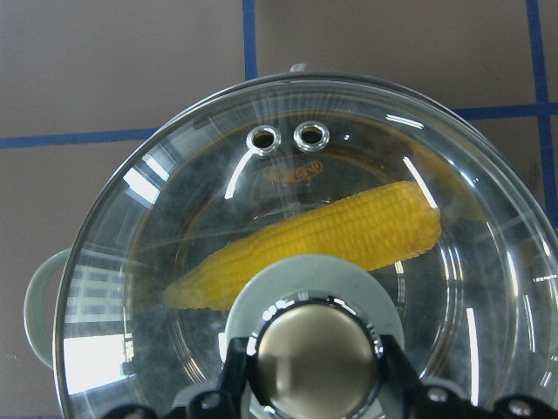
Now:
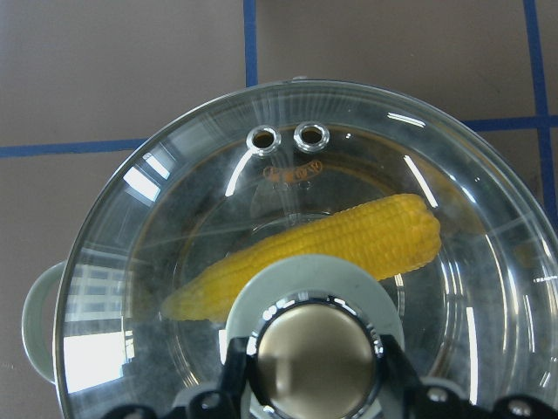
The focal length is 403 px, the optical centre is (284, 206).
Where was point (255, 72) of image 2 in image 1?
[254, 60]
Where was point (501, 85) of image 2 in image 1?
[502, 72]
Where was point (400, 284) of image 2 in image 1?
[400, 271]
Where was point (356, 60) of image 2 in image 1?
[355, 48]
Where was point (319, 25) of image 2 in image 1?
[318, 13]
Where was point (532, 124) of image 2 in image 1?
[532, 112]
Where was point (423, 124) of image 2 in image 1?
moved
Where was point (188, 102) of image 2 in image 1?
[187, 92]
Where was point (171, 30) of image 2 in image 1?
[169, 19]
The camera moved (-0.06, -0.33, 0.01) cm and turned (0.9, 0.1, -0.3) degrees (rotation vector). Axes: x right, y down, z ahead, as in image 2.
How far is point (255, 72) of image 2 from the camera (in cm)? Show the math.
Match in image 1: (254, 60)
Lens distortion: small
Corrected for the turn = (254, 60) rotated by (-0.9, -0.1, 0.3) degrees = (254, 67)
Disparity in y = 67 - 72 = -5 px, too small to triangulate
Depth: about 34.7 cm
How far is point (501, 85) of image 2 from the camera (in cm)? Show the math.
Match in image 1: (502, 72)
Lens distortion: small
Corrected for the turn = (502, 72) rotated by (-0.9, -0.1, 0.3) degrees = (501, 80)
Disparity in y = 80 - 85 = -5 px, too small to triangulate
Depth: about 33.5 cm
